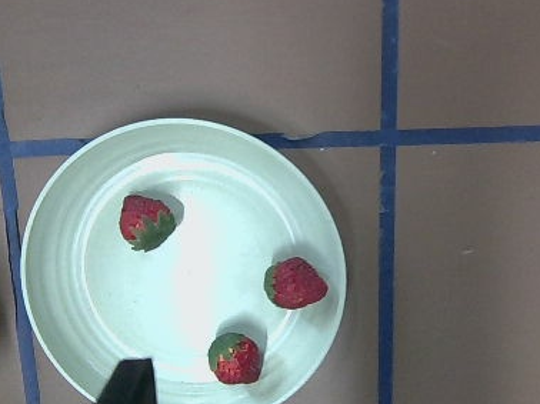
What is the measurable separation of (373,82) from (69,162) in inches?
7.26

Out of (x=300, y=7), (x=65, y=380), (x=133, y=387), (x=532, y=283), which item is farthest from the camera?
(x=65, y=380)

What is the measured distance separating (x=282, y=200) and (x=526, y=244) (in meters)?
0.156

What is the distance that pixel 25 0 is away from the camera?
0.402 metres

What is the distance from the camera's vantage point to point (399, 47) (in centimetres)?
39.1

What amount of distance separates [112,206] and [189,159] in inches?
2.27

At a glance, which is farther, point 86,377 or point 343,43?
point 86,377

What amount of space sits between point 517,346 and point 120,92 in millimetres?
298

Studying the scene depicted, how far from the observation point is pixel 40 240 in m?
0.414

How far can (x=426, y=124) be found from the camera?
0.400 m

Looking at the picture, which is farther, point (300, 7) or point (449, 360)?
point (449, 360)

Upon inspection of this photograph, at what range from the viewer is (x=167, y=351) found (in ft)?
1.436

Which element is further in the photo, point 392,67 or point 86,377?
point 86,377

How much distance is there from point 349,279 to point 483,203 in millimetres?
96

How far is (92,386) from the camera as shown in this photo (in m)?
0.430

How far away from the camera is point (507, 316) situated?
1.384 ft

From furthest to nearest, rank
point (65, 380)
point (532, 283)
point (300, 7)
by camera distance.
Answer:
point (65, 380), point (532, 283), point (300, 7)

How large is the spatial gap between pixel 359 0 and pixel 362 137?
0.263 feet

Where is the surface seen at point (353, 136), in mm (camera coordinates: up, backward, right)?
(40, -405, 51)

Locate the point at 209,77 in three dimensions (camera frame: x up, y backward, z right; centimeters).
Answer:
(7.5, -40.4, -3.6)

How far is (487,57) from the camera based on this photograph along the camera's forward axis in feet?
1.275

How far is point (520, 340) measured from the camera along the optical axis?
42.5 cm

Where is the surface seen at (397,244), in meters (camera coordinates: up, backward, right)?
(-0.027, -0.417, 0.081)
